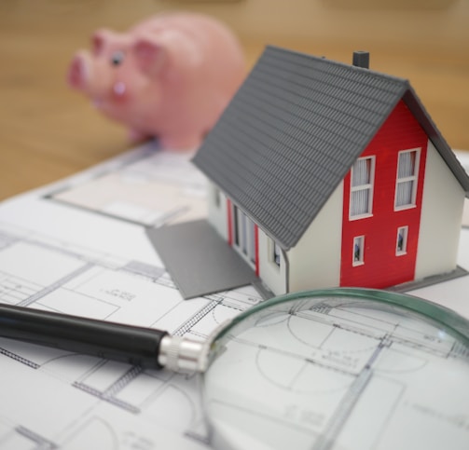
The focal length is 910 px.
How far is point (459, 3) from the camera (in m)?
0.641
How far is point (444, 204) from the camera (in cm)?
42.0
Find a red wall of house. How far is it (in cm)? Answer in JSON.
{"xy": [383, 209], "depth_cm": 40.9}
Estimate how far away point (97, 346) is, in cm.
36.7
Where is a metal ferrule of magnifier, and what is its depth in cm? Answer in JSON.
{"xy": [182, 354], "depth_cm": 34.9}
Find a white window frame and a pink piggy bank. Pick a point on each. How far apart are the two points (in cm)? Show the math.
White window frame: pixel (362, 189), depth ≈ 40.0 cm
Pink piggy bank: pixel (163, 76), depth ≈ 61.3 cm
Gap across the image ≈ 13.3 cm
Depth gap = 61.3 - 40.0 = 21.3 cm
Straight-line distance = sqrt(gap across the image^2 + depth gap^2) = sqrt(13.3^2 + 21.3^2) = 25.1 cm
